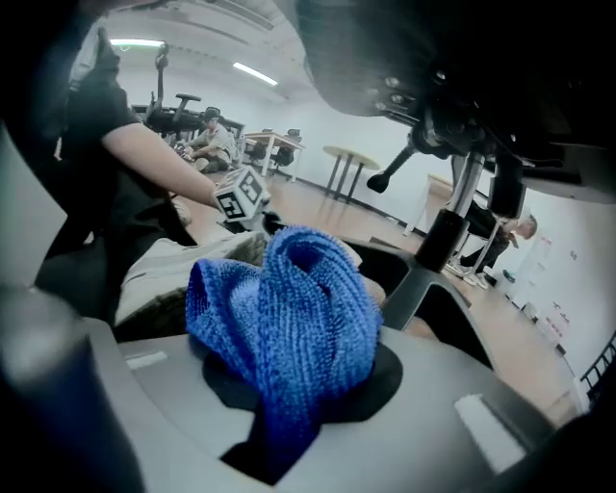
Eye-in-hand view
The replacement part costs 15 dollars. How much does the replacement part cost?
The replacement part costs 15 dollars.
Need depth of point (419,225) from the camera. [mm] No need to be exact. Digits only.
2015
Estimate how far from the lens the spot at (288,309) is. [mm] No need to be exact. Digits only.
59
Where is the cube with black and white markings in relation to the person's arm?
Next to the person's hand, at the end of the arm
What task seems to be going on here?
Someone seems to be using a gripper with a cloth to wipe an office chair.
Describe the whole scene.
A wide, curved view shows a gripper close to the underside of an office chair, with a person's arm beside it. Behind are white walls, a wooden floor, tables, chairs and a few other people. Bright strip lights run along the ceiling.
